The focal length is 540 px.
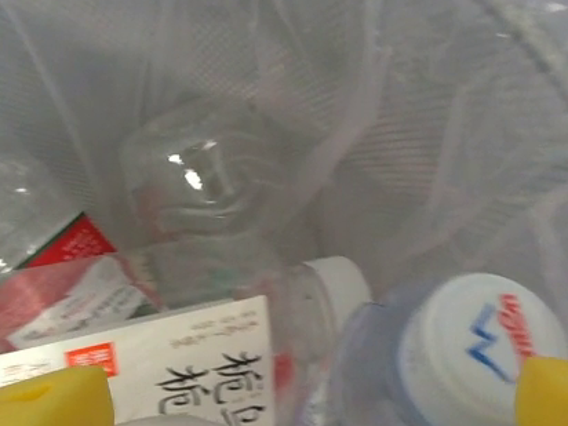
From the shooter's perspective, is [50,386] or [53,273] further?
[53,273]

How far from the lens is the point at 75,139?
249mm

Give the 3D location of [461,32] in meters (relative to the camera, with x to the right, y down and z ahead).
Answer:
(0.045, -0.046, 0.131)

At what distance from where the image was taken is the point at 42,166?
0.24 metres

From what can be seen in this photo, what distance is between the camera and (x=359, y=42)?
0.16m

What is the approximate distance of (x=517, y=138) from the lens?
0.13 meters

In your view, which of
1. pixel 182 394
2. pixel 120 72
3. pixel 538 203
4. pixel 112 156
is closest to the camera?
pixel 538 203

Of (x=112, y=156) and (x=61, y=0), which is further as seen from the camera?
(x=112, y=156)

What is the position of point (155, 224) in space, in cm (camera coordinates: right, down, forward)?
(-5.8, 0.5, 24.8)

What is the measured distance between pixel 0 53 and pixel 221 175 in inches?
3.93

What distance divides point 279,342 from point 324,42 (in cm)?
10.7

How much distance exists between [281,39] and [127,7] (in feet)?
0.20

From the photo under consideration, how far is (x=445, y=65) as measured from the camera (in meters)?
0.14

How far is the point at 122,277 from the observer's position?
219 mm

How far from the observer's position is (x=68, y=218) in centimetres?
23.4

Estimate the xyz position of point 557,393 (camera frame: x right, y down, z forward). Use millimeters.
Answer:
(41, 27, 80)

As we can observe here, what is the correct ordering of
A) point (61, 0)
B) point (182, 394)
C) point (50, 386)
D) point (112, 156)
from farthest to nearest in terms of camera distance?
point (112, 156) > point (61, 0) > point (182, 394) > point (50, 386)

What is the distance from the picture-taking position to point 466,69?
0.14m

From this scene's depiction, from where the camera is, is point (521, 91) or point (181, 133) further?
point (181, 133)

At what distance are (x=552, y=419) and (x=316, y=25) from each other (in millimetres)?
134

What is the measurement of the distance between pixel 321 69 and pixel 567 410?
13.7 cm

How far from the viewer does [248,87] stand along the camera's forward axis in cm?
22.2

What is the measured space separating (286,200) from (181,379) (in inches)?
3.97
